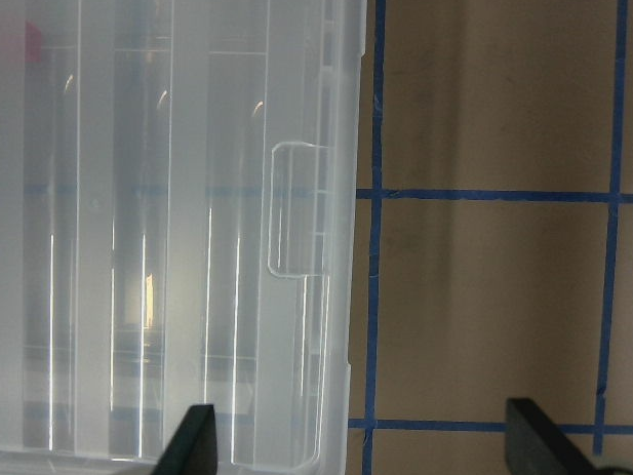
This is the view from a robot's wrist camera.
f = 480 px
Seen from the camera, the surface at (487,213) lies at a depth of 0.47 metres.
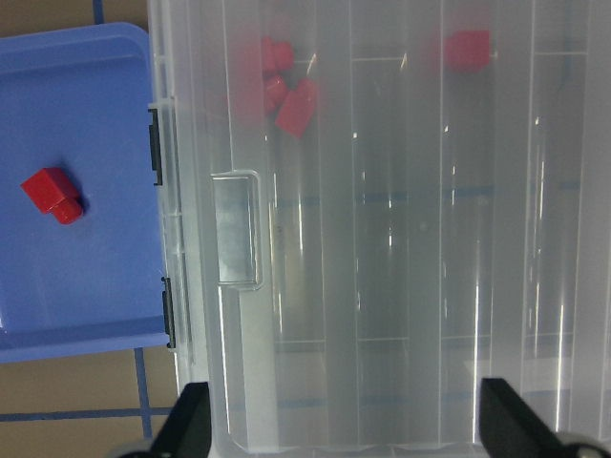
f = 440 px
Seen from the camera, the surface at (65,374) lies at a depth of 0.51 metres.
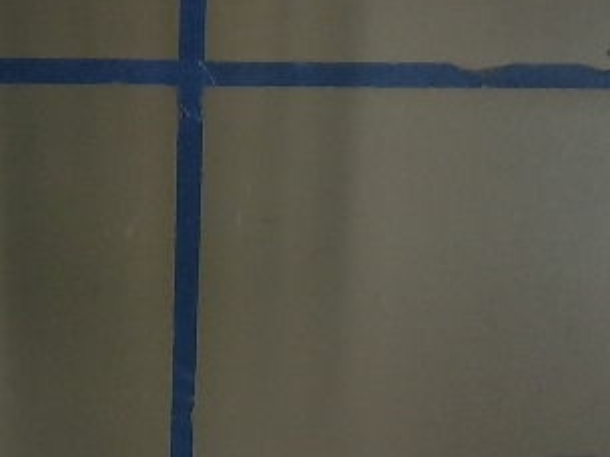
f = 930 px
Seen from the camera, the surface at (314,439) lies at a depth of 0.42 metres.
